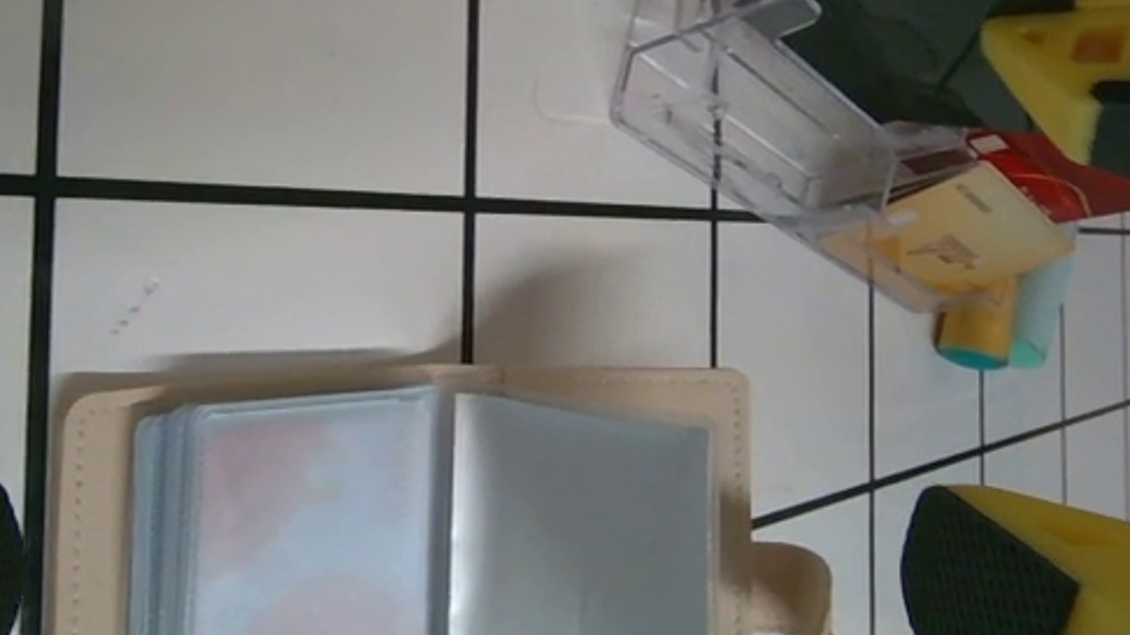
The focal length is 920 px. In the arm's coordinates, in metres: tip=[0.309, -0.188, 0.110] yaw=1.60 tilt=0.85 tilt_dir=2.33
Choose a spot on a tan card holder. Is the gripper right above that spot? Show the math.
Tan card holder: at (775, 587)
Where the gripper would land: (113, 402)
Offset right in the picture ≈ 0.132 m
Offset up in the picture ≈ -0.049 m
Picture right, in the arm's axes = (cos(yaw), sin(yaw)) = (cos(1.60), sin(1.60)) = (-0.029, 1.000)
Picture up, in the arm's axes = (-sin(yaw), cos(yaw)) = (-1.000, -0.029)
Move = offset right × picture right + offset up × picture up = 0.132 × (-0.029, 1.000) + (-0.049) × (-1.000, -0.029) = (0.045, 0.133) m
New position = tip + move = (0.309, -0.188) + (0.045, 0.133) = (0.354, -0.055) m
Length of the move = √(0.045² + 0.133²) = 0.140 m
Lined up (within 0.02 m)? 0.140 ≥ 0.02, so no
